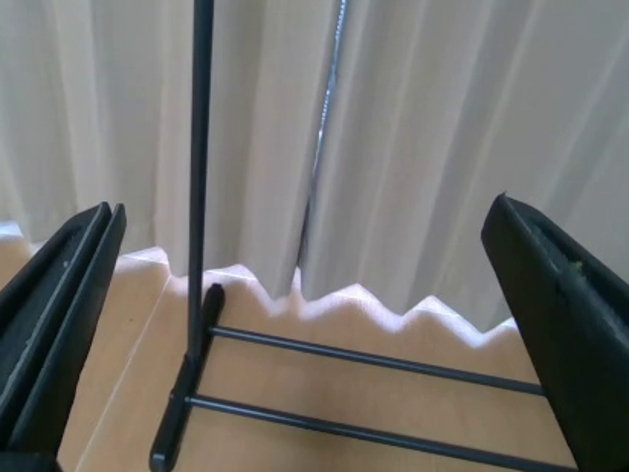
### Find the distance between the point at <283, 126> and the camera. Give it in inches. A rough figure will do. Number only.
34

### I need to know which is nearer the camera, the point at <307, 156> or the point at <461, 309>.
point at <307, 156>

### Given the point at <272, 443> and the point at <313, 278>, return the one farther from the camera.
point at <313, 278>

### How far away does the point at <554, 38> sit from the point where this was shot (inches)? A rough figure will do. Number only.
30

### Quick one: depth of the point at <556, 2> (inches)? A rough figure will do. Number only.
29

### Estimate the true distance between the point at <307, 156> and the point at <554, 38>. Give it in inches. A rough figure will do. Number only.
16

